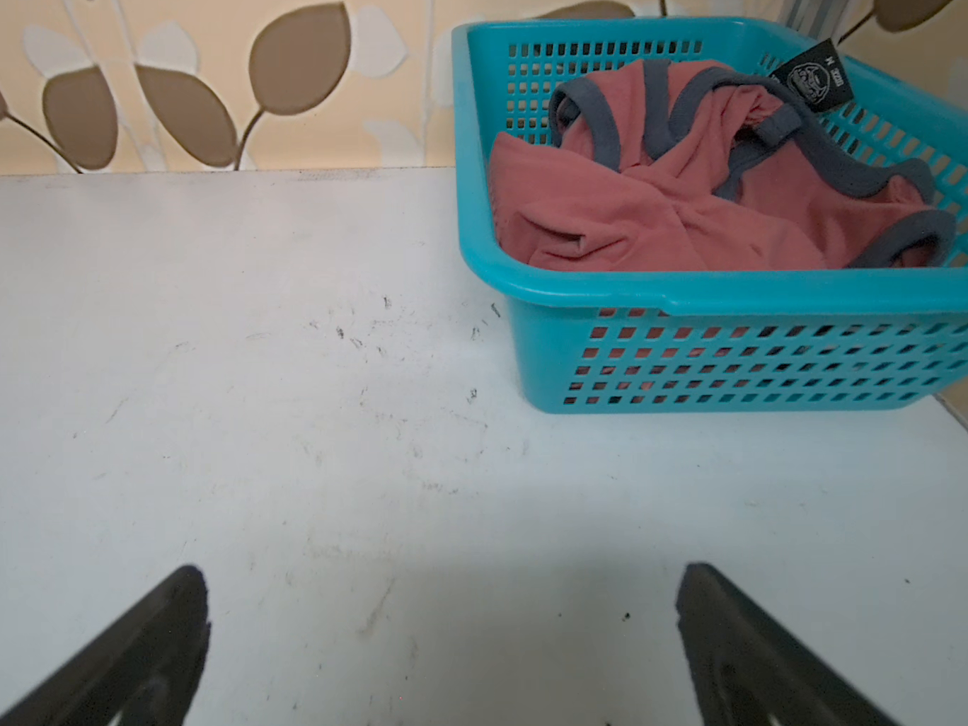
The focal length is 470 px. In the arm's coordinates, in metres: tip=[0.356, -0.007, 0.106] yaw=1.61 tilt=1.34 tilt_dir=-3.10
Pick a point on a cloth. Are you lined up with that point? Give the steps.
Cloth: pixel (697, 172)
Where the gripper would land, going straight down: (435, 724)
Gap right in the image ≈ 0.162 m
Gap up in the image ≈ 0.240 m
Image right, in the arm's axes = (cos(yaw), sin(yaw)) = (cos(1.61), sin(1.61)) = (-0.039, 0.999)
Image up, in the arm's axes = (-sin(yaw), cos(yaw)) = (-0.999, -0.039)
Move = gap right × image right + gap up × image up = 0.162 × (-0.039, 0.999) + 0.240 × (-0.999, -0.039) = (-0.246, 0.152) m
Goal = tip + move = (0.356, -0.007) + (-0.246, 0.152) = (0.110, 0.145) m
Distance to move = √((-0.246)² + 0.152²) = 0.289 m
Lined up (within 0.02 m)? 0.289 ≥ 0.02, so no
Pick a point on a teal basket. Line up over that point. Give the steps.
Teal basket: pixel (720, 340)
Where the gripper would land, going straight down: (435, 724)
Gap right in the image ≈ 0.111 m
Gap up in the image ≈ 0.097 m
Image right, in the arm's axes = (cos(yaw), sin(yaw)) = (cos(1.61), sin(1.61)) = (-0.039, 0.999)
Image up, in the arm's axes = (-sin(yaw), cos(yaw)) = (-0.999, -0.039)
Move = gap right × image right + gap up × image up = 0.111 × (-0.039, 0.999) + 0.097 × (-0.999, -0.039) = (-0.101, 0.107) m
Goal = tip + move = (0.356, -0.007) + (-0.101, 0.107) = (0.255, 0.100) m
Distance to move = √((-0.101)² + 0.107²) = 0.147 m
Lined up to begin with (within 0.02 m)? 0.147 ≥ 0.02, so no
